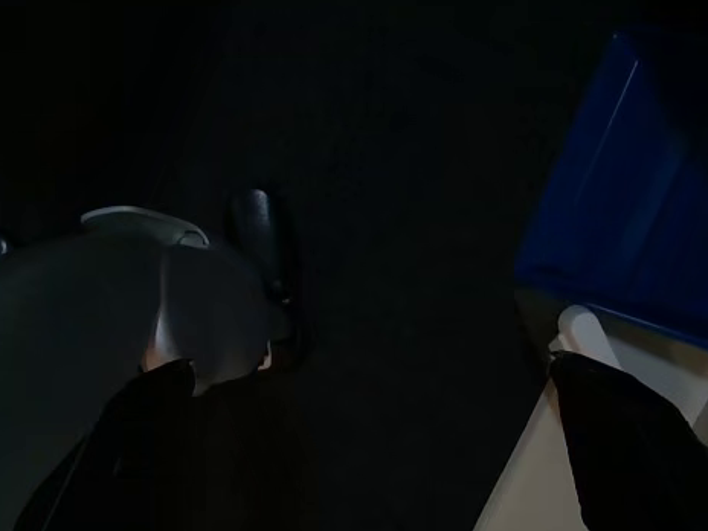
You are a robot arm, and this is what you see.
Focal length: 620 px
The z-distance from the camera to the blue bucket near (653,212) is 59.9 cm.
The z-distance from the camera to pixel (290,174) is 61.8 cm.
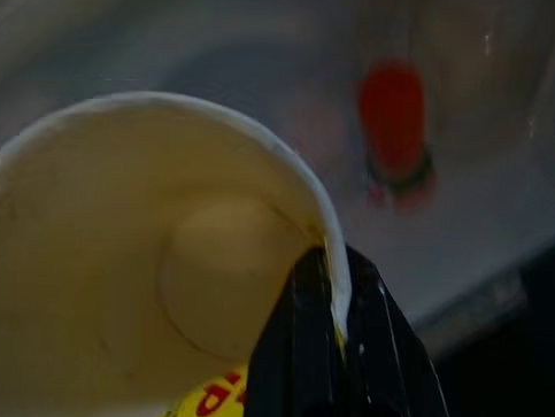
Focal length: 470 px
The z-distance from the camera to pixel (301,356) is 7.0 cm.
The z-distance from the camera to pixel (195,241) is 15.3 cm.
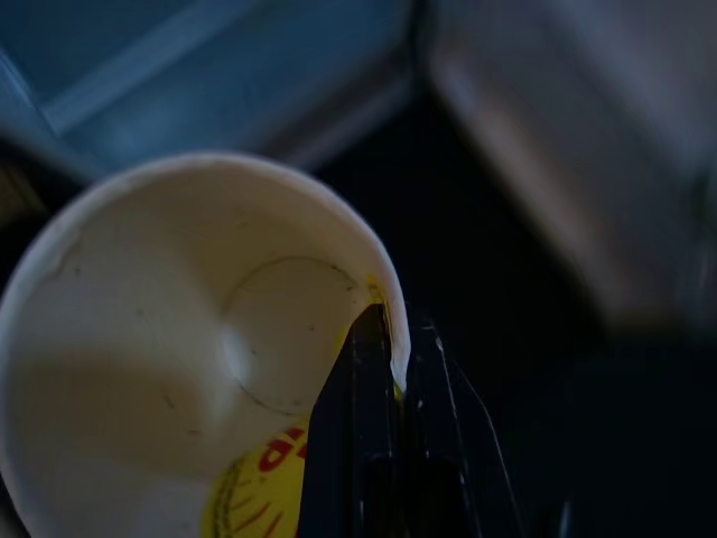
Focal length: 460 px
The z-distance from the camera to the white cup near (168,337) is 13.0 cm.
The z-distance from the camera to pixel (214,252) is 12.8 cm.
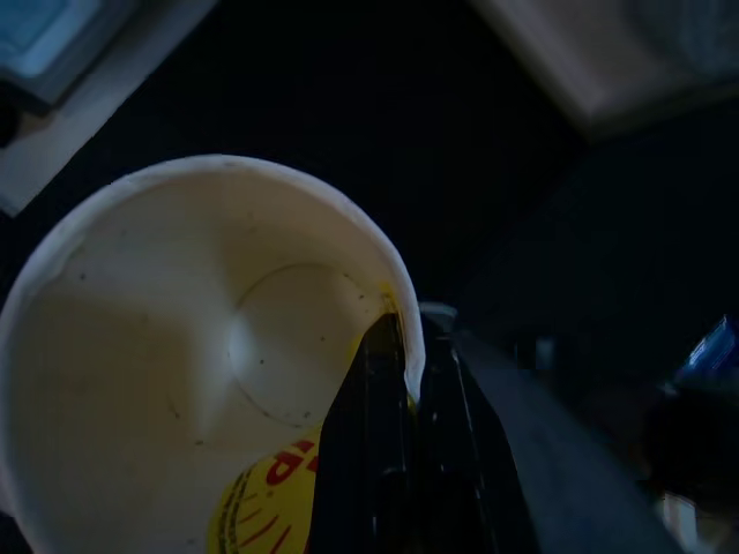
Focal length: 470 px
The z-distance from the camera to the white cup near (209,371) is 14.4 cm.
The z-distance from the camera to pixel (217,536) is 10.5 cm.
